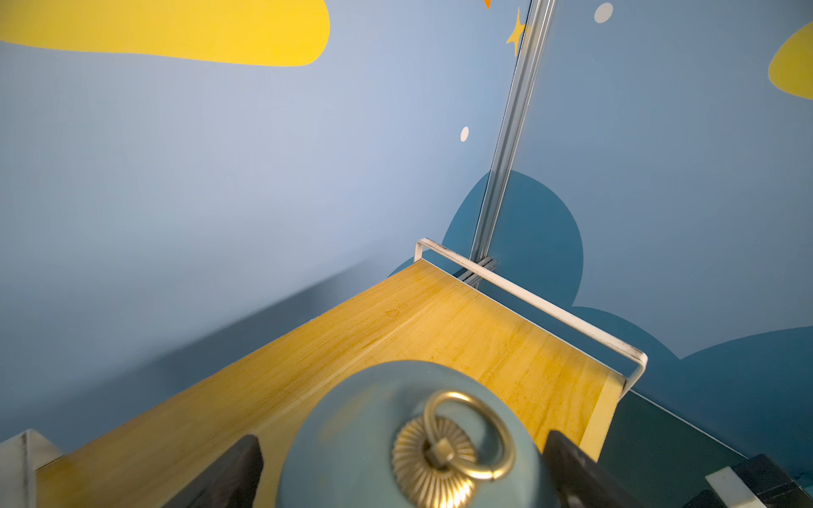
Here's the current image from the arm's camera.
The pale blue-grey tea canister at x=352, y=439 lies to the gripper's left.
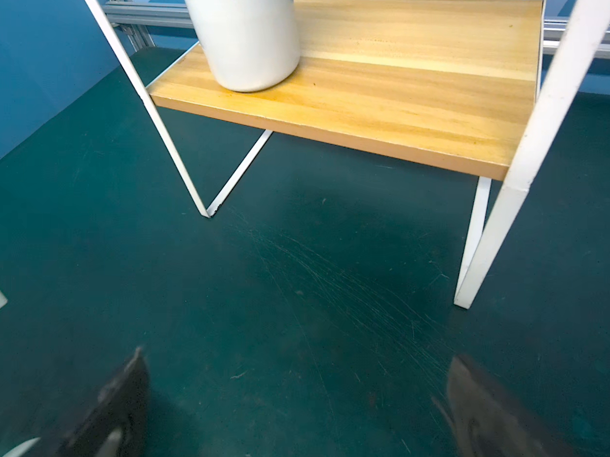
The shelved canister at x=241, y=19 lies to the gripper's left.
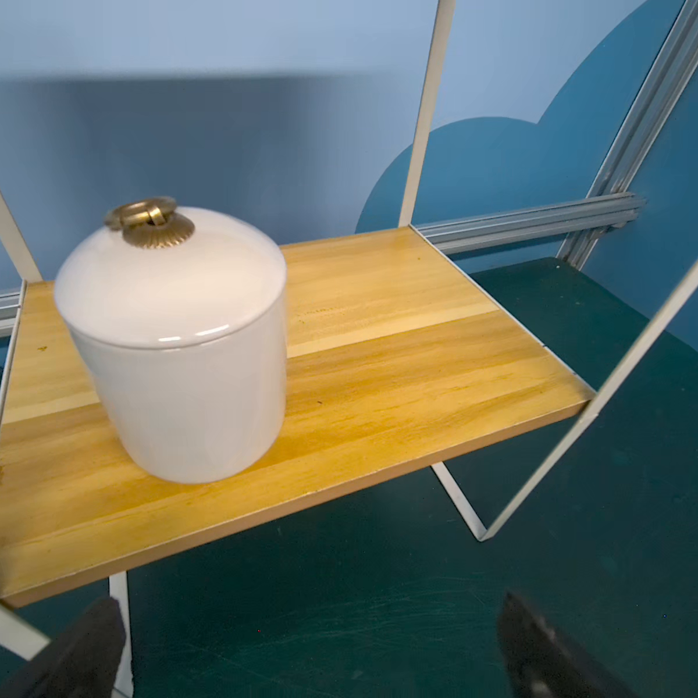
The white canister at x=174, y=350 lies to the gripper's left.
